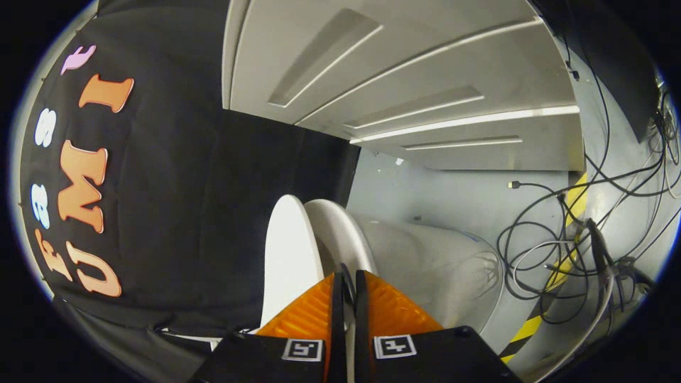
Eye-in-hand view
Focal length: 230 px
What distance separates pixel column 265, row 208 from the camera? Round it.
The depth is 41 inches.
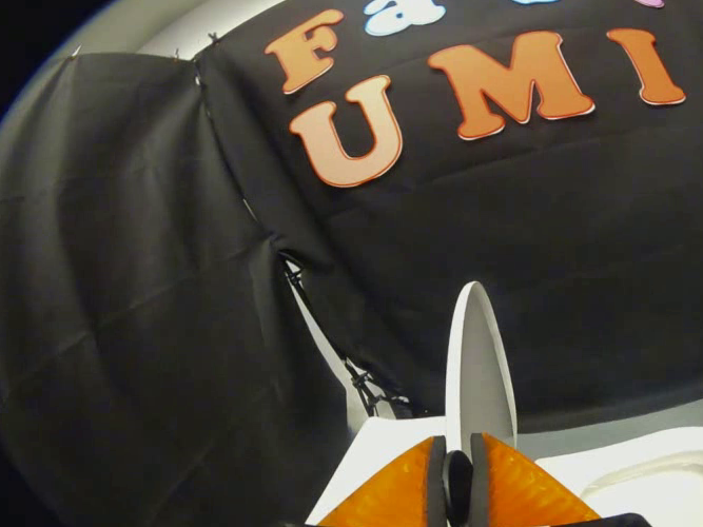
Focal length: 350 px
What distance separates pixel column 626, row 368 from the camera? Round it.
The depth is 32 inches.
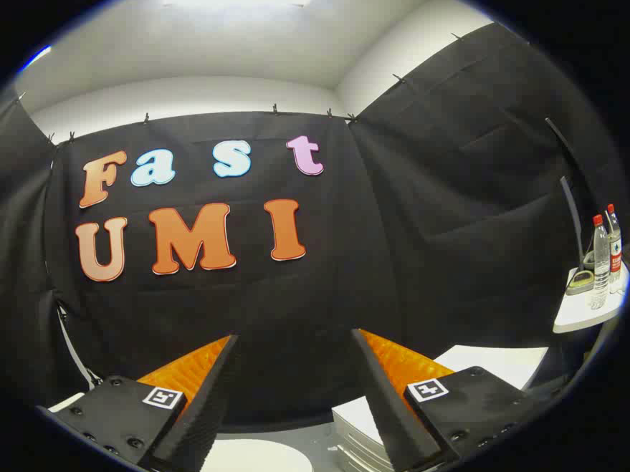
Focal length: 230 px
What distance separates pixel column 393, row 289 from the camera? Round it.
The depth is 47 inches.
